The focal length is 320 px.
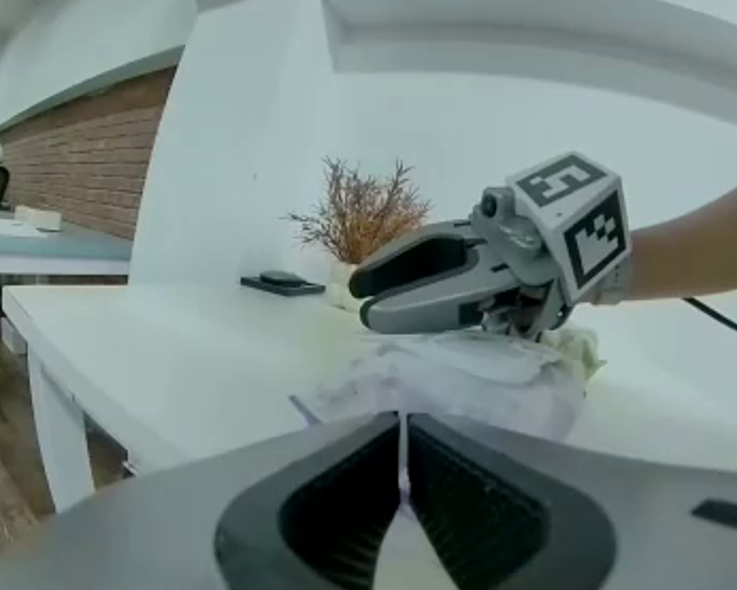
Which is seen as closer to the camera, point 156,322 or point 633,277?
point 633,277

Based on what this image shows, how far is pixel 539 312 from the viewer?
0.199 meters

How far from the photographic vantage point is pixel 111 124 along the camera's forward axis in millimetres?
1106

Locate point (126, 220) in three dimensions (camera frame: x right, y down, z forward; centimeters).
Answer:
(-92.5, -25.6, 106.2)

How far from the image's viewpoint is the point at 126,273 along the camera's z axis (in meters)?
0.803

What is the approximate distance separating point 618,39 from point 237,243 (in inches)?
38.76

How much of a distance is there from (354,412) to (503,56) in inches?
31.75

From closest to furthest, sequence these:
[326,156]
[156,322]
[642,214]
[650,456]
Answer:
[650,456] < [156,322] < [642,214] < [326,156]

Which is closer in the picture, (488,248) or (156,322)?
(488,248)

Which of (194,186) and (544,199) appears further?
(194,186)

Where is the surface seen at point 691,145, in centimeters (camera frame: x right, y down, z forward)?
(70.7, -30.8, 45.5)

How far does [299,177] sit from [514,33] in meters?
0.631

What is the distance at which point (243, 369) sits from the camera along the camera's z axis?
255mm

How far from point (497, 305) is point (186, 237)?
71.1 cm

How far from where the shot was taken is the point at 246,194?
0.620m

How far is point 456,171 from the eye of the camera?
0.652 metres

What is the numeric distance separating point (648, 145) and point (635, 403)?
1.891 ft

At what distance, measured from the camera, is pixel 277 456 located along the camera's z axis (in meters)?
0.084

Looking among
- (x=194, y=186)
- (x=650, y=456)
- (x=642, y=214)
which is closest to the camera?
(x=650, y=456)

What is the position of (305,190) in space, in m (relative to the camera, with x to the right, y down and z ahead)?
(-0.157, -0.252, 0.754)

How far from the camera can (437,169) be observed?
666 millimetres

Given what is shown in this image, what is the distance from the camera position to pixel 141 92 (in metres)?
1.026

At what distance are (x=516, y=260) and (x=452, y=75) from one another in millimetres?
659
